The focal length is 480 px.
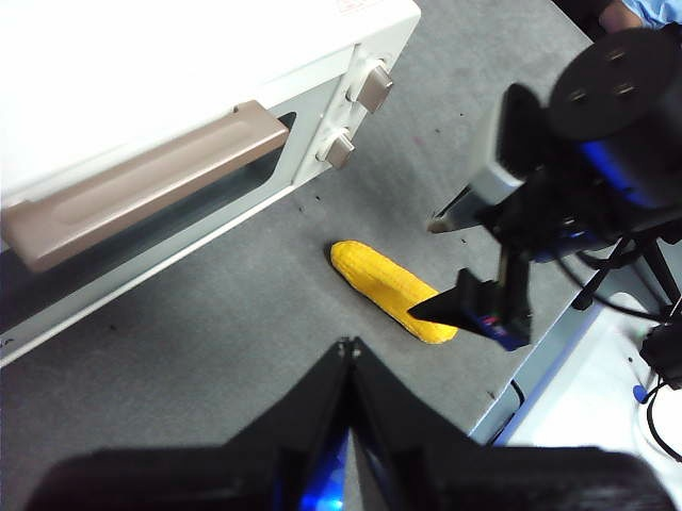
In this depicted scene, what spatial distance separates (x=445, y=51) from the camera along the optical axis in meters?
0.654

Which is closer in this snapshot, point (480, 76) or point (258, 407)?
point (258, 407)

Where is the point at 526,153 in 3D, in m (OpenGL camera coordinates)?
(0.103, 0.059, -0.281)

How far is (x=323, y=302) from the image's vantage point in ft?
1.420

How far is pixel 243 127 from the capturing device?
0.795 ft

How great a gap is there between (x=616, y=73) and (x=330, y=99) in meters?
0.177

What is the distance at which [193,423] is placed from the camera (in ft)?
1.161

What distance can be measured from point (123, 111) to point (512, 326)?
0.258 m

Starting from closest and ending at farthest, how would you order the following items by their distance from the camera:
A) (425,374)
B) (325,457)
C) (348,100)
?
(325,457), (348,100), (425,374)

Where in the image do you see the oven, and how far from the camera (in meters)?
(161, 96), 0.222 meters

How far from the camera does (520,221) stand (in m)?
0.318

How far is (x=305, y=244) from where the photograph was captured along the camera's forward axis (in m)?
0.453

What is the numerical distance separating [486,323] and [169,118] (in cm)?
22.8

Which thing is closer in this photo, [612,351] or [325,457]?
[325,457]

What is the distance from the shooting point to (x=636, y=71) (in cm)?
21.7

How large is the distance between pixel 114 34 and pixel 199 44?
1.51 inches

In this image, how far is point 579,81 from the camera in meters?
0.242

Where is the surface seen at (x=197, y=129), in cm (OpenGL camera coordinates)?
(-7.3, 6.1, -23.5)

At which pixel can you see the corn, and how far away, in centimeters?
(389,291), 42.9 centimeters
